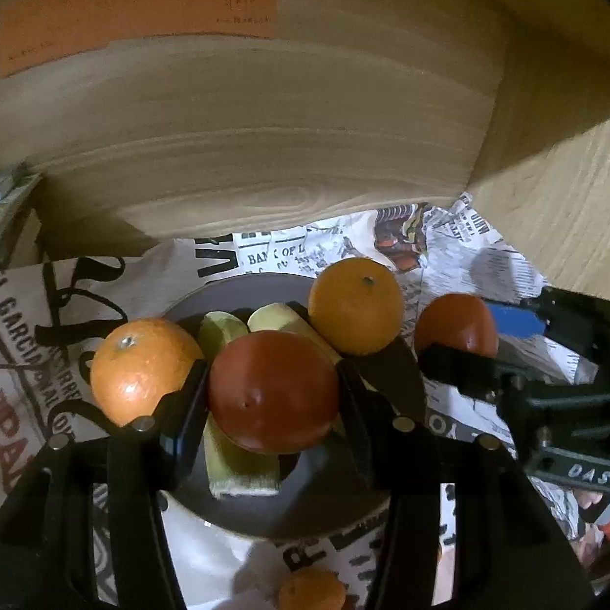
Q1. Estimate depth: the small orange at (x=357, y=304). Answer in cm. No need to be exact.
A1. 17 cm.

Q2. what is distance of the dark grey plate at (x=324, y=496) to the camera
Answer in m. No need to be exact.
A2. 0.13 m.

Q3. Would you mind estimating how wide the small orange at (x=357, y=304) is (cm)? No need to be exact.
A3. 6 cm.

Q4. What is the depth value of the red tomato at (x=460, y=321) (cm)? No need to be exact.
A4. 11 cm.

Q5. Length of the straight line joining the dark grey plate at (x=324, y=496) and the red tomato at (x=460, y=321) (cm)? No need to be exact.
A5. 11 cm.

